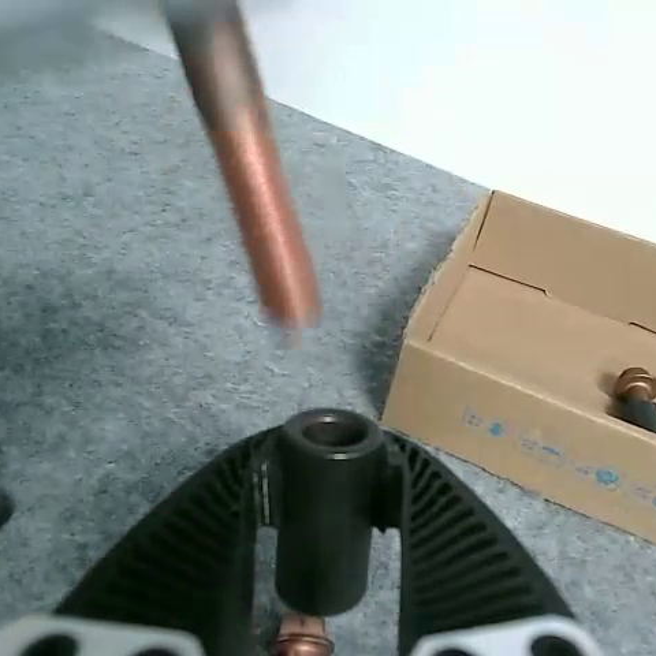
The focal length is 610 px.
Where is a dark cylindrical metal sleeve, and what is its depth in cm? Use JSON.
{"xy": [328, 450], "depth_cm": 11.1}
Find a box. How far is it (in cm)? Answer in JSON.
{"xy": [544, 301], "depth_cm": 35.5}
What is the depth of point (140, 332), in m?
0.279
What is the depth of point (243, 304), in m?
0.306
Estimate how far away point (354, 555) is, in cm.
12.0
